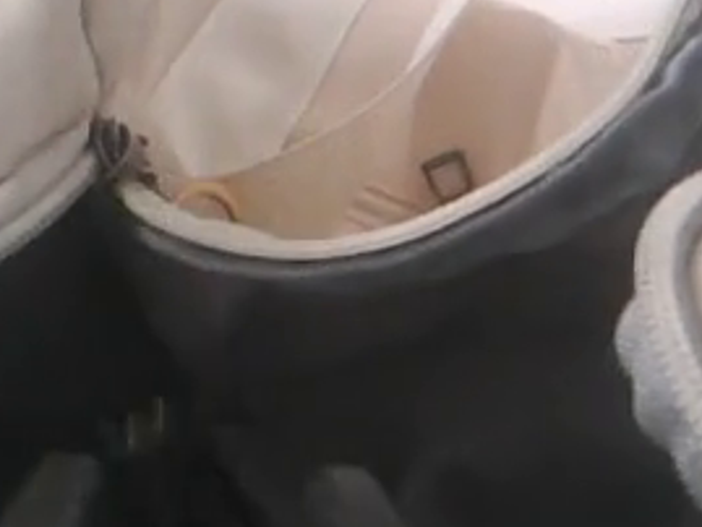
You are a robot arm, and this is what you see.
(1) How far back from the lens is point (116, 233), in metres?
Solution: I'd estimate 0.229 m.
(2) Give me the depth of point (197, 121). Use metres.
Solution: Looks like 0.325 m.
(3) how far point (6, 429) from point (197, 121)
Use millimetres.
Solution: Looks like 98 mm.
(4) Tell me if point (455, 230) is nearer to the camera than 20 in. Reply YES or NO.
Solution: YES
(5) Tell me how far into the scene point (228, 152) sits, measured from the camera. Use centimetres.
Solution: I'd estimate 32.0 cm.
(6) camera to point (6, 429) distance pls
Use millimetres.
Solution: The camera is 264 mm from point (6, 429).
